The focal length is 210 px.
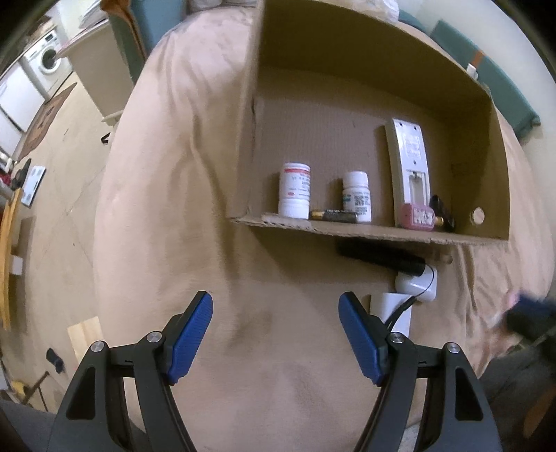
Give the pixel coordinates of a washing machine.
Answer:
[47, 61]

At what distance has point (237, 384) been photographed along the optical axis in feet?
0.50

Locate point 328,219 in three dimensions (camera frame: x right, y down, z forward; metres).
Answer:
(0.047, -0.015, 0.187)

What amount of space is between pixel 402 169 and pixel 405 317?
0.15m

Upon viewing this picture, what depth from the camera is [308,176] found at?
0.18 meters

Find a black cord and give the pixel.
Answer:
(400, 312)

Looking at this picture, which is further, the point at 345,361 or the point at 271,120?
the point at 271,120

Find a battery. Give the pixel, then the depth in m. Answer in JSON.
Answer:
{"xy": [334, 216], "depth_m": 0.185}

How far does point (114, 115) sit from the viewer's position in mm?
605

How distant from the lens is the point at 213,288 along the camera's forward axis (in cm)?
17.3

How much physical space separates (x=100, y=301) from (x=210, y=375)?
5.21 inches

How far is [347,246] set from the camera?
0.19 m

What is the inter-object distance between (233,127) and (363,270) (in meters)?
0.21

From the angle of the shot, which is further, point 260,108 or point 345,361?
point 260,108

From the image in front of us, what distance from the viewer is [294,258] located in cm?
18.7

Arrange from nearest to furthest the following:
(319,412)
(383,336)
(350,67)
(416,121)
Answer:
(383,336)
(319,412)
(350,67)
(416,121)

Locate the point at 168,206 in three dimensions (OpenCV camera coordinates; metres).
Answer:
(-0.105, -0.030, 0.189)

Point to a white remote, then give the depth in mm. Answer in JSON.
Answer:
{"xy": [408, 163], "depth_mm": 188}

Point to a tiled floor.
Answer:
(52, 156)

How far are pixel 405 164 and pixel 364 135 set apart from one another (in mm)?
54

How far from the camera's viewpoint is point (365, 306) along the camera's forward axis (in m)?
0.18

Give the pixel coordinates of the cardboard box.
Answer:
[365, 42]

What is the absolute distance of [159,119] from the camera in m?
0.22
